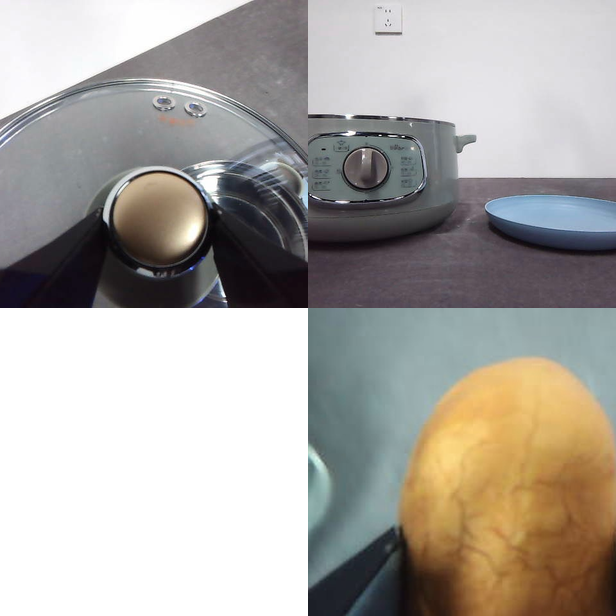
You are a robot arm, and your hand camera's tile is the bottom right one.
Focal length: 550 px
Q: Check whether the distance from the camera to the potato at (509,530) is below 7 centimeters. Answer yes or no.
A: no
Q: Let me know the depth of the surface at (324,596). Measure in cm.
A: 9.6 centimeters
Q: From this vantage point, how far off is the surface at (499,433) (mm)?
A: 108 millimeters
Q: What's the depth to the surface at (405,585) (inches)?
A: 4.7 inches
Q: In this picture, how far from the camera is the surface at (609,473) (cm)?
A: 11.6 centimeters
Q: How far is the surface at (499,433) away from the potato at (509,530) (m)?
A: 0.020 meters
